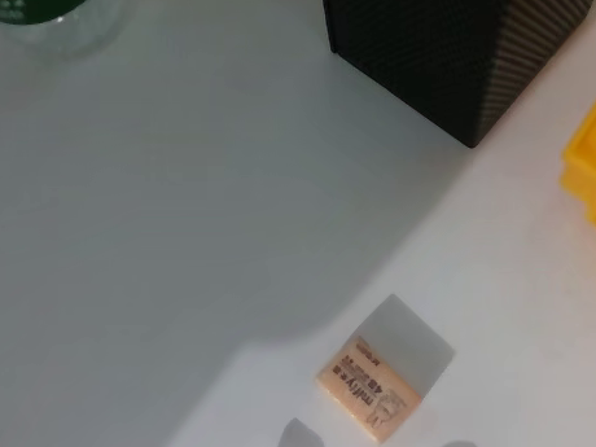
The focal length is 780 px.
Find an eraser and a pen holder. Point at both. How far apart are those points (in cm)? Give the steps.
Eraser: pixel (356, 378), depth ≈ 26.5 cm
Pen holder: pixel (455, 30), depth ≈ 23.1 cm
Gap across the image ≈ 11.1 cm
Depth gap = 26.5 − 23.1 = 3.4 cm
Total distance = √(gap across the image² + depth gap²) = √(11.1² + 3.4²) = 11.6 cm
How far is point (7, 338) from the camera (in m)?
0.29
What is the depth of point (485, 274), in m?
0.28
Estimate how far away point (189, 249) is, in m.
0.29
